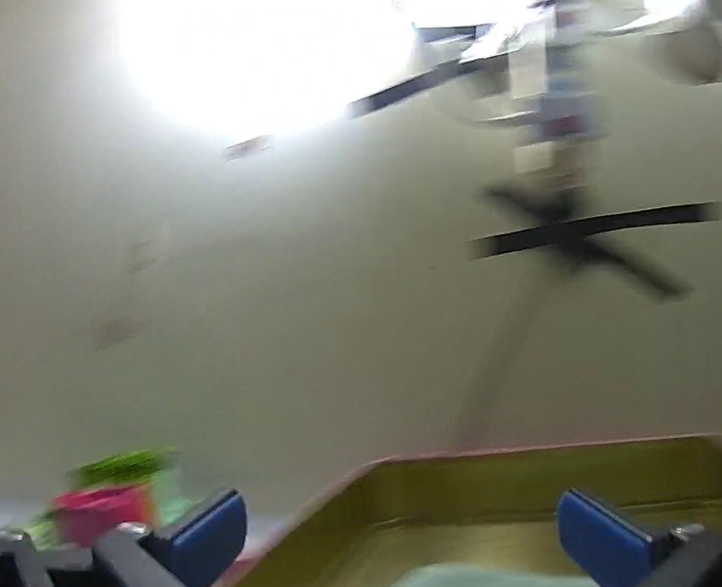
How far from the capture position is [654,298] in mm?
468

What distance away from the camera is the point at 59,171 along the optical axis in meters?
0.60

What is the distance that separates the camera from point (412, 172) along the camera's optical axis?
518 mm

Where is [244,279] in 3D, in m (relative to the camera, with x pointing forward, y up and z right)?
(0.565, 0.016, -0.119)

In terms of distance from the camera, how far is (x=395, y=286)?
1.713ft

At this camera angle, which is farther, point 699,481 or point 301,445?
point 301,445

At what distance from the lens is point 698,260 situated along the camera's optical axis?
17.90 inches

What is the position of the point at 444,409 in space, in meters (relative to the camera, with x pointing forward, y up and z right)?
(0.511, -0.108, 0.077)

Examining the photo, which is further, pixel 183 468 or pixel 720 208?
pixel 183 468

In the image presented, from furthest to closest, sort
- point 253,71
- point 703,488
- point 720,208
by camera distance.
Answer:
point 253,71 > point 720,208 > point 703,488

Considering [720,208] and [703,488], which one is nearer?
[703,488]

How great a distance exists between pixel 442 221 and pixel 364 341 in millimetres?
133

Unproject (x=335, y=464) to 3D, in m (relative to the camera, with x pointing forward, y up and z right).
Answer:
(0.532, -0.166, -0.027)

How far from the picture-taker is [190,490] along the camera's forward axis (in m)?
0.56

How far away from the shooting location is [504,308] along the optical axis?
0.50 meters

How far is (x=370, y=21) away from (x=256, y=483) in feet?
1.59

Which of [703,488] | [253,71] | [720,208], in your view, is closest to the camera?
[703,488]

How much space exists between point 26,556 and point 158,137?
1.916ft

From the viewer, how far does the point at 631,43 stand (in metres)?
0.44

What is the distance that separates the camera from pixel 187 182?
22.87 inches

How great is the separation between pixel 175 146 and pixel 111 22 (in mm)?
207

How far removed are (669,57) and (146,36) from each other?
556 millimetres

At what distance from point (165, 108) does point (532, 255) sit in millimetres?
421
